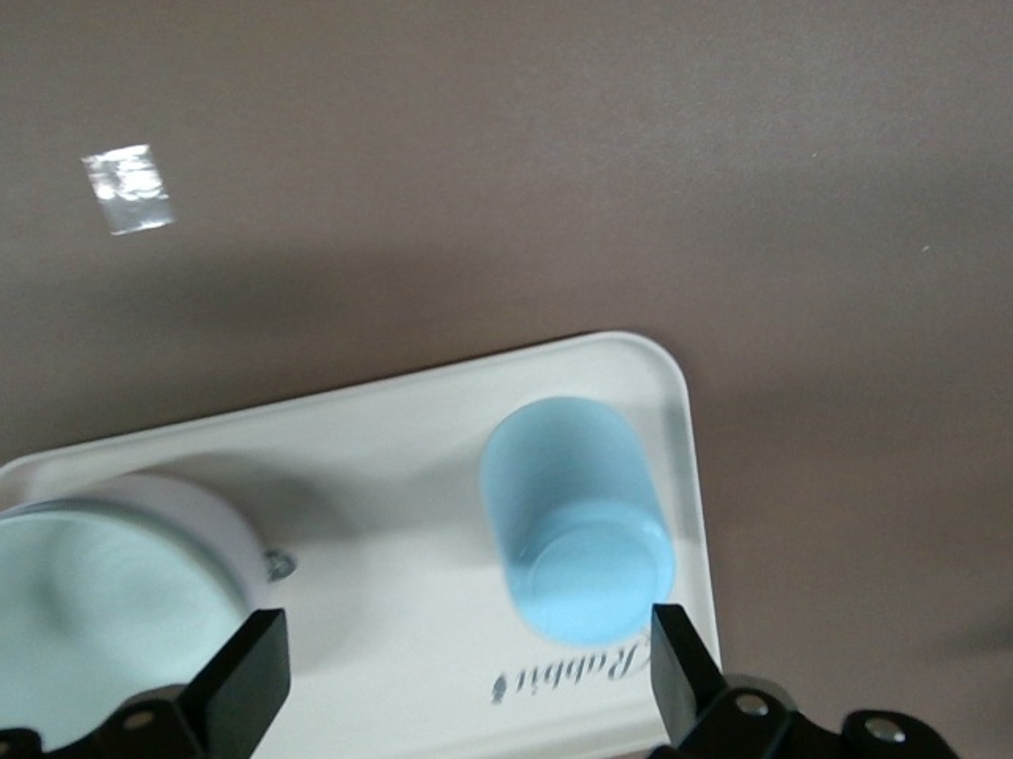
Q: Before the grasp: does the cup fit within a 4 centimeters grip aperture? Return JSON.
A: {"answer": false}
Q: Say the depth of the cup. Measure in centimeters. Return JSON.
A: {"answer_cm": 19.6}
